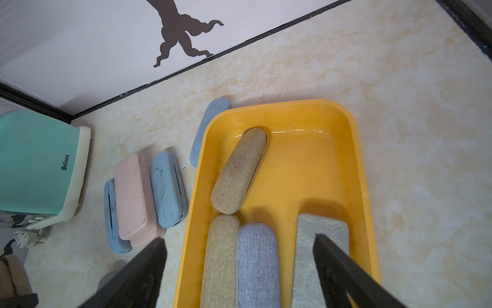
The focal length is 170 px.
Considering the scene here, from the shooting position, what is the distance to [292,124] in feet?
1.10

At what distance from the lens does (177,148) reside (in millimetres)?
447

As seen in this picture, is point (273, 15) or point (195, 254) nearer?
point (195, 254)

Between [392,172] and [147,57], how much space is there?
66.2cm

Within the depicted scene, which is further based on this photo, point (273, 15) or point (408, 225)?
point (273, 15)

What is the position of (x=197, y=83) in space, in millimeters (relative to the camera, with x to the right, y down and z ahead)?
(-130, -181, 511)

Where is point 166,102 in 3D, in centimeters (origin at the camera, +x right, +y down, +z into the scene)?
(-22.9, -13.6, 53.1)

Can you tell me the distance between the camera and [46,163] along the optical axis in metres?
0.45

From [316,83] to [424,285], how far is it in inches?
13.39

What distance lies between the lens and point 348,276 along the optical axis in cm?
6.5

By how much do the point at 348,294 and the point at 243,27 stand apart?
56.3 centimetres

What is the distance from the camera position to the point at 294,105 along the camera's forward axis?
0.965 feet

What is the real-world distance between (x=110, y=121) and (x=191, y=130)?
357mm

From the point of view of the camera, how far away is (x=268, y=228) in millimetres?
272

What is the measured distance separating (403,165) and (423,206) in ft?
0.19

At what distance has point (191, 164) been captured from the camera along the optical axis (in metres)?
0.42

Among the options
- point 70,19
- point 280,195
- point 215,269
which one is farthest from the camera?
point 70,19

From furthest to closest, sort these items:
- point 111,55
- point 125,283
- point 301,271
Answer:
point 111,55 → point 301,271 → point 125,283

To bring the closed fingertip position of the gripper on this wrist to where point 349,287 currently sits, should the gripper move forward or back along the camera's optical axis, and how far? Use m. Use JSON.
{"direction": "back", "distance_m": 0.032}

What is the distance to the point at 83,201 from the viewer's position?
49.5cm

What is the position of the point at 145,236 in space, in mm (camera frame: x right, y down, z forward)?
(-188, 160, 339)

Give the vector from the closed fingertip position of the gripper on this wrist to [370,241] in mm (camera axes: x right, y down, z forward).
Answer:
(148, 48, 103)

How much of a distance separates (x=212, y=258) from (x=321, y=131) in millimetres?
284

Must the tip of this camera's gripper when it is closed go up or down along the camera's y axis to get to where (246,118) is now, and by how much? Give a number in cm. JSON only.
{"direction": "up", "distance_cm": 10.8}

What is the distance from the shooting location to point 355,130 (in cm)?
24.7

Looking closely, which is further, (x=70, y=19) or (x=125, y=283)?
(x=70, y=19)

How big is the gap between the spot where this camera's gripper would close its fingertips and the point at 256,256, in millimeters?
186
